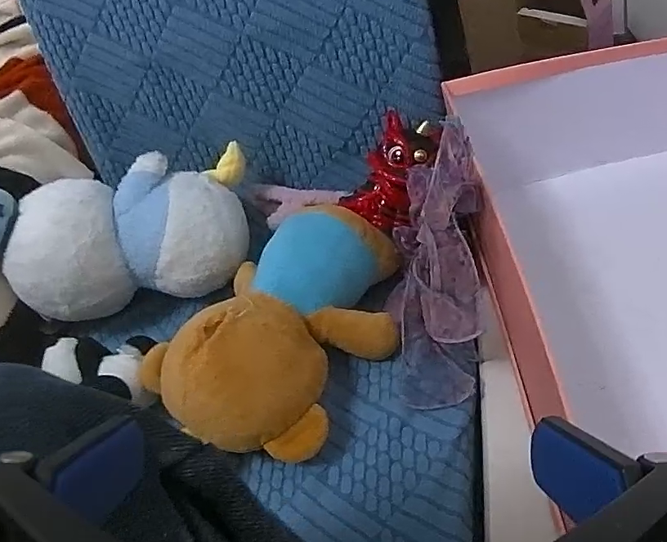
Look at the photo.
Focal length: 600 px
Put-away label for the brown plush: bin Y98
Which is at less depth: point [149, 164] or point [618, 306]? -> Point [618, 306]
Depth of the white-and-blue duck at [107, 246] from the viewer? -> 44.5 cm
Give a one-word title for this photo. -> Toys
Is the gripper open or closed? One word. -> Open
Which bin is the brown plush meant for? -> The brown plush is meant for bin Y98.
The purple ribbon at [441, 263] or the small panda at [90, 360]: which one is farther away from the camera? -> The small panda
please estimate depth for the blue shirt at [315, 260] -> 40.5 cm
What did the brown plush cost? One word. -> Unknown
